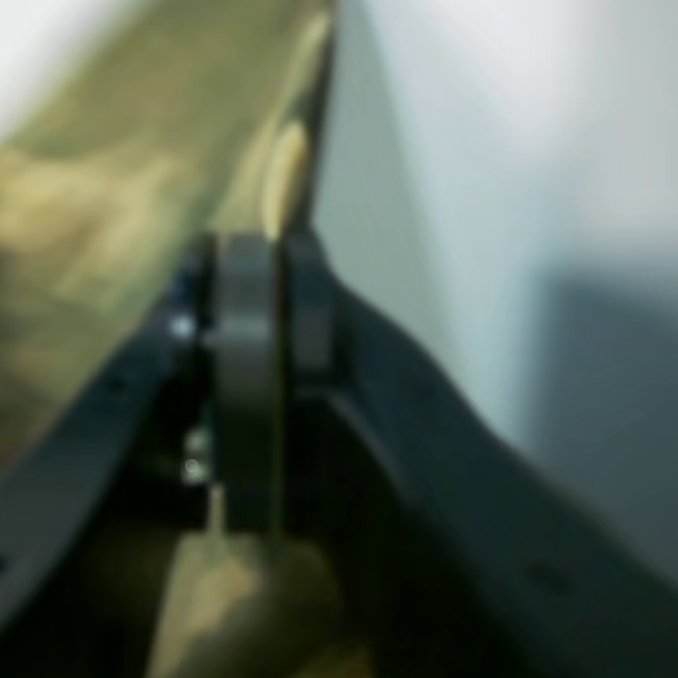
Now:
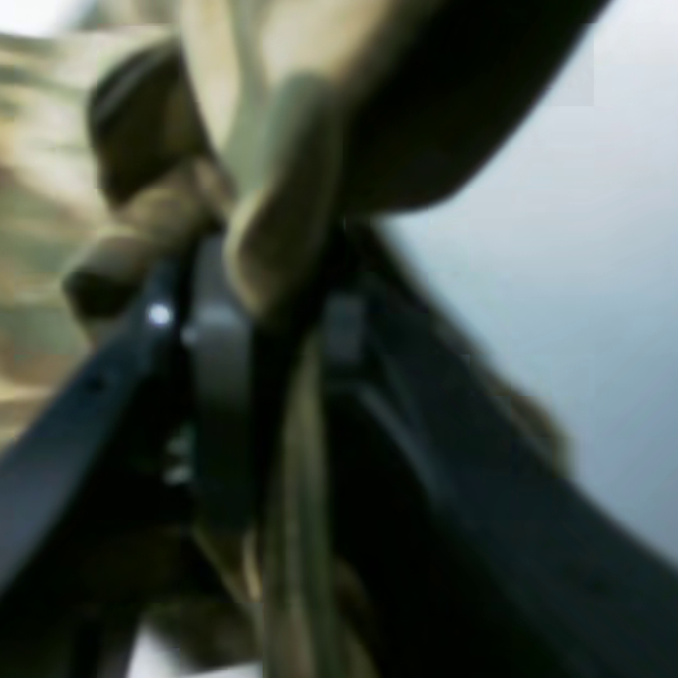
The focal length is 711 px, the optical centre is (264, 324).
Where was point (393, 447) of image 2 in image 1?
on the gripper
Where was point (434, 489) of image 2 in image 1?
on the gripper
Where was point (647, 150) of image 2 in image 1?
out of view
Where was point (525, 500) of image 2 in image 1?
on the gripper
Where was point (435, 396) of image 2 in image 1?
on the gripper
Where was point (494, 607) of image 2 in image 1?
on the gripper
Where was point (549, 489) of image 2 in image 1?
on the gripper
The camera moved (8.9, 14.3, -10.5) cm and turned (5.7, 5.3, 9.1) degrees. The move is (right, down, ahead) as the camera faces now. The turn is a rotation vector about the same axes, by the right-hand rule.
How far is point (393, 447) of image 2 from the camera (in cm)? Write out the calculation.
In image 1: it moves with the camera, so can't triangulate
Estimated depth ≈ 7.4 cm
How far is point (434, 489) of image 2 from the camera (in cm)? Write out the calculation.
In image 1: it moves with the camera, so can't triangulate
Estimated depth ≈ 6.6 cm
